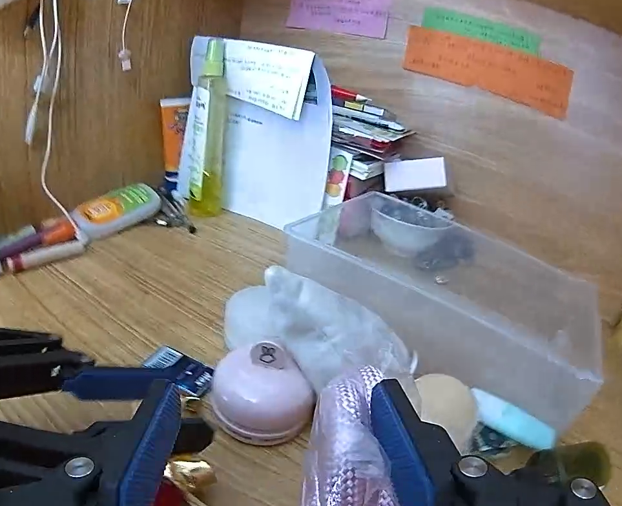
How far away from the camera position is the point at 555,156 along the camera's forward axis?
15.89 inches

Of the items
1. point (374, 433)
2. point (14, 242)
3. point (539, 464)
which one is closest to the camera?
point (374, 433)

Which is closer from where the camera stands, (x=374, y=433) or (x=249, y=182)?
(x=374, y=433)

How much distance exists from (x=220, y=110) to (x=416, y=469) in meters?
0.436

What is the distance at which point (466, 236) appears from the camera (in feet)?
1.250

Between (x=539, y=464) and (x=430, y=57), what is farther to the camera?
(x=430, y=57)

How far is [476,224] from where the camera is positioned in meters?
0.481

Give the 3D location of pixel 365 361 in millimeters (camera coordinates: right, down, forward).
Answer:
(30, 59, 213)

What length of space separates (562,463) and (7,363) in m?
0.302

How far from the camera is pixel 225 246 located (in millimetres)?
427

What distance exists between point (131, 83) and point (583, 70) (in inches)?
21.12

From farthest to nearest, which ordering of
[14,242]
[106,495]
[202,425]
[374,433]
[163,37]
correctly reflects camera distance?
1. [163,37]
2. [14,242]
3. [202,425]
4. [374,433]
5. [106,495]

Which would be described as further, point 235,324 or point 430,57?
point 430,57

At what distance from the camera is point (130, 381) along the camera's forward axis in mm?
173

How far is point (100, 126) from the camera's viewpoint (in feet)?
1.344

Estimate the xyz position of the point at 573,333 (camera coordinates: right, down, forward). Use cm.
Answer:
(25.4, 7.0, 31.8)

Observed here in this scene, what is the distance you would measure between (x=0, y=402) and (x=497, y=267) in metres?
0.437

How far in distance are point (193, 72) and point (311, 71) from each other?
0.580 feet

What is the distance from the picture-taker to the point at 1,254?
1.049 feet

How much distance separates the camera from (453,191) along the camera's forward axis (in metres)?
0.477

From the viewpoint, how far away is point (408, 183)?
0.438 m

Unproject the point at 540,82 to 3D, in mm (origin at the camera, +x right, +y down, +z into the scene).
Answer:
(271, -204, 383)

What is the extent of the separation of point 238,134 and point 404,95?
8.51 inches
